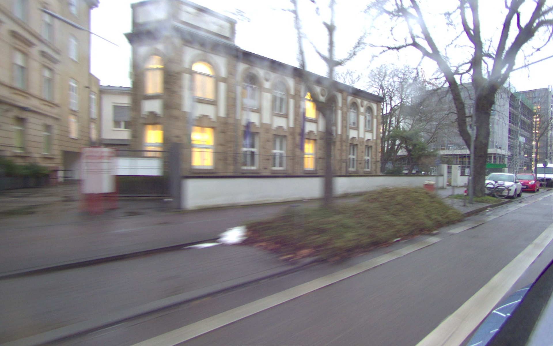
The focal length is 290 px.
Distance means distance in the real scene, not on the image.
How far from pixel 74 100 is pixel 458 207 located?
27881 millimetres

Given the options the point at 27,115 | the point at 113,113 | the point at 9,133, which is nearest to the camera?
the point at 9,133

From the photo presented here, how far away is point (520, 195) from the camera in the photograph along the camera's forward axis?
18.4m

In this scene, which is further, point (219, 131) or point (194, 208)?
point (219, 131)

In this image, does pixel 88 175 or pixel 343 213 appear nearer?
pixel 343 213

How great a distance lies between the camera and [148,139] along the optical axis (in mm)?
15547

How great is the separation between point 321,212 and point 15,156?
62.2 feet

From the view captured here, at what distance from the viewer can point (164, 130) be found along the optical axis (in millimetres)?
14417

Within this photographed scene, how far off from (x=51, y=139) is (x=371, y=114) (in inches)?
1027

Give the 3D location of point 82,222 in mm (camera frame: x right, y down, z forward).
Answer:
(-4512, 1203, 6785)

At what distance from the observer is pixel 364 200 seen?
339 inches

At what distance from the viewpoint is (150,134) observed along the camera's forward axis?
1567 centimetres

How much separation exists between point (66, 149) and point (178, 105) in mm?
14112

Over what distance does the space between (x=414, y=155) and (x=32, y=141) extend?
3193 cm

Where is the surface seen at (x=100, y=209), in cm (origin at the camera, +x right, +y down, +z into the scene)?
(-464, 102, 770)

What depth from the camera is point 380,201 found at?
8.14 m

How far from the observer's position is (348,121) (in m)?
24.0

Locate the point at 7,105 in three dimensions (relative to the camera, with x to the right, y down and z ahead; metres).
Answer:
(-14.76, -3.41, 15.88)

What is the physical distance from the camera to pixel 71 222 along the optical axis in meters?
6.74

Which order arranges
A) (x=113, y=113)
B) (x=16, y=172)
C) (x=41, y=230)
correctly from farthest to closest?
(x=113, y=113)
(x=16, y=172)
(x=41, y=230)

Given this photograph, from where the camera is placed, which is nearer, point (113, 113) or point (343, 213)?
point (343, 213)

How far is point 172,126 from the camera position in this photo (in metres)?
14.3

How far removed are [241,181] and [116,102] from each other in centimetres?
2592
